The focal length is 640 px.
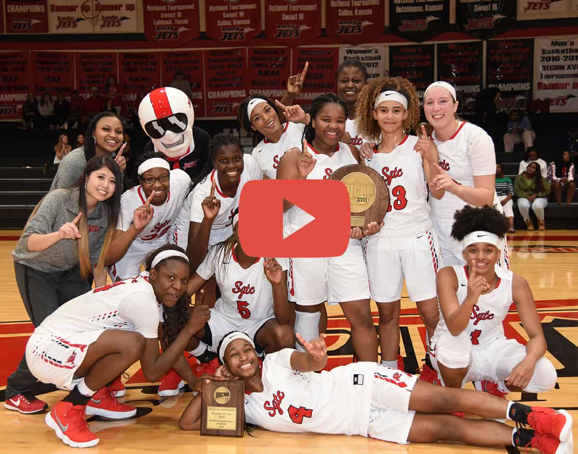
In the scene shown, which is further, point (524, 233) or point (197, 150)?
point (524, 233)

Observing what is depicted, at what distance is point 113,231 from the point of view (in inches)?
160

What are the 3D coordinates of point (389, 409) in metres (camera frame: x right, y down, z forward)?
(0.56, 1.01, 3.51)

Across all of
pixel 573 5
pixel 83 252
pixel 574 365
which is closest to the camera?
pixel 83 252

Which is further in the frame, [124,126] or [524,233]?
[124,126]

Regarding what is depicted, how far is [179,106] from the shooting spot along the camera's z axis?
15.1ft

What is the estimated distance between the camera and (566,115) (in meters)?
15.2

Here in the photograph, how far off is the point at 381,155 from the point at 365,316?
3.45ft

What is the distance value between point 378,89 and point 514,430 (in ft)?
7.45

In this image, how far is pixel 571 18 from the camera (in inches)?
594

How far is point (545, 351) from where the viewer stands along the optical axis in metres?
3.69

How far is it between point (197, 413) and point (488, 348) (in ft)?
5.87

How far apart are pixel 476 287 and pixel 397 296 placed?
77cm

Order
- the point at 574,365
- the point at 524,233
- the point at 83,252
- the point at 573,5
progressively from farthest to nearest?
the point at 573,5 → the point at 524,233 → the point at 574,365 → the point at 83,252

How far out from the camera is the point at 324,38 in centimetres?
1577

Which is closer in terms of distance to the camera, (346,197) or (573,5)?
(346,197)

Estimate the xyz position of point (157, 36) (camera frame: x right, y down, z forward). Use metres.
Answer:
(-3.35, -4.83, 16.16)

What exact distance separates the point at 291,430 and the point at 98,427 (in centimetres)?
118

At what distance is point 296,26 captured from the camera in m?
15.8

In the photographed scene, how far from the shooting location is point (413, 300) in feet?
13.5

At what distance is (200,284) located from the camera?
14.9 ft

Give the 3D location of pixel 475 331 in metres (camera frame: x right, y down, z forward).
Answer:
(1.14, 0.64, 3.87)

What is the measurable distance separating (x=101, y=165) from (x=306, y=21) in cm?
1277
